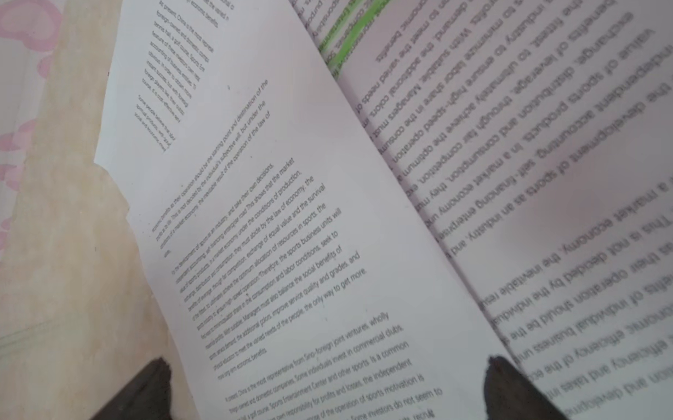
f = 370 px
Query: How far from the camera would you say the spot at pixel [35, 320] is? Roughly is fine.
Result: 46 centimeters.
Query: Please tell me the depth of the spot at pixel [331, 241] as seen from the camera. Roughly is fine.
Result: Its depth is about 17 centimeters.
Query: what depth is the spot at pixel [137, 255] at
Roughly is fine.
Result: Depth: 28 centimeters.
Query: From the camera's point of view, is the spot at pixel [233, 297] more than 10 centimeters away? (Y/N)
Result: Y.
